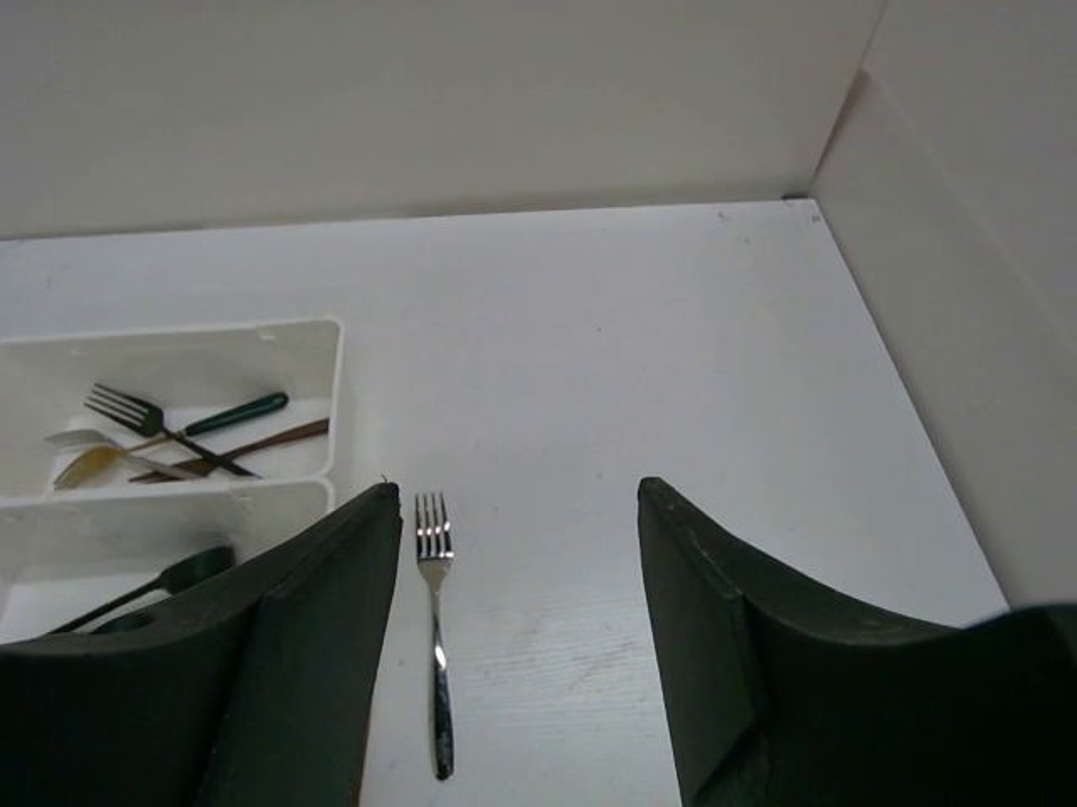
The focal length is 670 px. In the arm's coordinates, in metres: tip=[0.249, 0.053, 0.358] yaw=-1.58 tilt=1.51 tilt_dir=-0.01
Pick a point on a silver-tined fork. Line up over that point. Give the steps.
Silver-tined fork: pixel (435, 547)
Where the gripper would land: (540, 752)
Offset right in the picture ≈ -0.077 m
Offset up in the picture ≈ 0.138 m
Picture right, in the arm's axes = (cos(yaw), sin(yaw)) = (cos(-1.58), sin(-1.58)) = (-0.009, -1.000)
Picture up, in the arm's axes = (-sin(yaw), cos(yaw)) = (1.000, -0.009)
Move = offset right × picture right + offset up × picture up = -0.077 × (-0.009, -1.000) + 0.138 × (1.000, -0.009) = (0.139, 0.076) m
New position = tip + move = (0.249, 0.053) + (0.139, 0.076) = (0.388, 0.129) m
Distance to move = √(0.139² + 0.076²) = 0.158 m
Lined up to begin with (within 0.02 m)? 0.158 ≥ 0.02, so no
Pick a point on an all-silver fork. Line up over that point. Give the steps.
All-silver fork: pixel (435, 624)
Where the gripper would land: (540, 752)
Offset right in the picture ≈ -0.073 m
Offset up in the picture ≈ 0.080 m
Picture right, in the arm's axes = (cos(yaw), sin(yaw)) = (cos(-1.58), sin(-1.58)) = (-0.009, -1.000)
Picture up, in the arm's axes = (-sin(yaw), cos(yaw)) = (1.000, -0.009)
Move = offset right × picture right + offset up × picture up = -0.073 × (-0.009, -1.000) + 0.080 × (1.000, -0.009) = (0.081, 0.072) m
New position = tip + move = (0.249, 0.053) + (0.081, 0.072) = (0.330, 0.125) m
Distance to move = √(0.081² + 0.072²) = 0.108 m
Lined up to begin with (within 0.02 m)? 0.108 ≥ 0.02, so no
